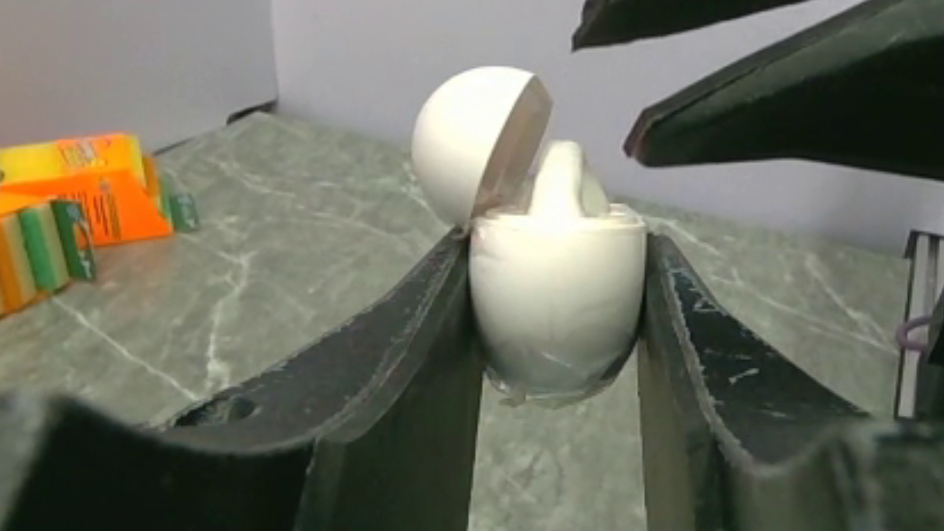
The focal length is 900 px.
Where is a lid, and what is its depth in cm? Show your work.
Position in the image: (481, 127)
Endpoints: (442, 217), (506, 68)
Apparent size = sqrt((506 - 442)**2 + (217 - 68)**2) = 162 px
Actual size ~ 2.2 cm
Distance from the camera = focal length * actual size / apparent size = 900 * 2.2 / 162 = 12.2 cm
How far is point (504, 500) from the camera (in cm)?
51.1
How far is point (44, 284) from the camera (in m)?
0.65
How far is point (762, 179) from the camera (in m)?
0.86
